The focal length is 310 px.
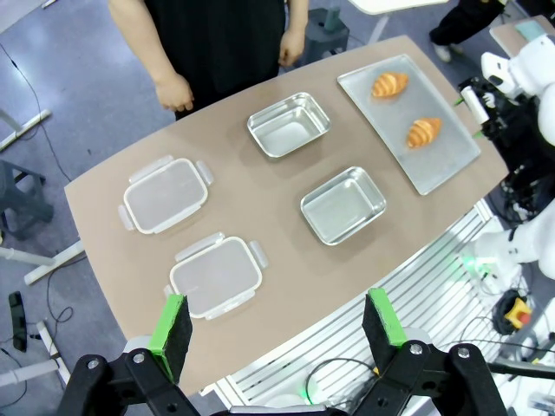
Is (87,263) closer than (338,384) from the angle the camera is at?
No

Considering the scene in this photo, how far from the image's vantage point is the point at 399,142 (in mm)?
809

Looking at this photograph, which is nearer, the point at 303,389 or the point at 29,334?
the point at 303,389

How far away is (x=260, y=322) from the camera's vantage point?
0.66 meters

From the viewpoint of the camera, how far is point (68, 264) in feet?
4.86

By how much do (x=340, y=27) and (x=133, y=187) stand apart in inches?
56.13

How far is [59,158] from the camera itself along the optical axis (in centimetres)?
160.6

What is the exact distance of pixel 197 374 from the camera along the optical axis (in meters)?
0.62

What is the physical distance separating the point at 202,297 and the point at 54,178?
155.7cm

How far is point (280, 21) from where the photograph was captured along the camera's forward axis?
0.74 metres

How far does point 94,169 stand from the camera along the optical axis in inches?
27.85

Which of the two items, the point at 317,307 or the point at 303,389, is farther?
the point at 303,389

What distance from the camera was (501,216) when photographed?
182.9cm

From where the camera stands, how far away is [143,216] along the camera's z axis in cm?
68.7

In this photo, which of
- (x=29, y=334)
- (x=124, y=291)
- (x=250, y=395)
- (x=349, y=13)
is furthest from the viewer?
(x=349, y=13)

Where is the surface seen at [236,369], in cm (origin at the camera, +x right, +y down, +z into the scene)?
(-9.0, 34.3, 62.8)

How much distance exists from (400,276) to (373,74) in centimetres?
61.1

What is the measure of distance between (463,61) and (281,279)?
2.59m

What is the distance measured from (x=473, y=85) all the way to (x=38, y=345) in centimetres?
222.2

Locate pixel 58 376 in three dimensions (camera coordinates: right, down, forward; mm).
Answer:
(-1254, 939, 1314)

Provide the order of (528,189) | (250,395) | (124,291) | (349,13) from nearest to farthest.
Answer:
(124,291) < (250,395) < (528,189) < (349,13)

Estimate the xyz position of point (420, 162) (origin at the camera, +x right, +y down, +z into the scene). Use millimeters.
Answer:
(393, -139, 800)

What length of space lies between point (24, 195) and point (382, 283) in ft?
5.56
